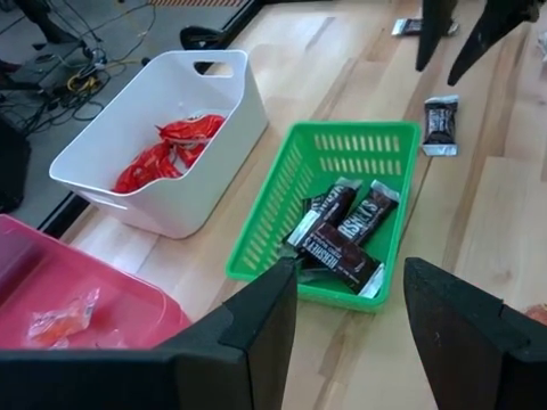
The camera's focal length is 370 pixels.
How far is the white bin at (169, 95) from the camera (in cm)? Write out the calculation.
Real size ~ 15.8 cm
Edges: (117, 95), (236, 172)
Size in the image = sqrt((236 - 117)**2 + (172 - 95)**2) = 142 px
Distance from the camera = focal length * real size / size in the image = 370 * 15.8 / 142 = 41.2 cm
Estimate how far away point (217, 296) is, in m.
0.311
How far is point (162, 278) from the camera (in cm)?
33.7
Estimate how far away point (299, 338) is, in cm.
27.1
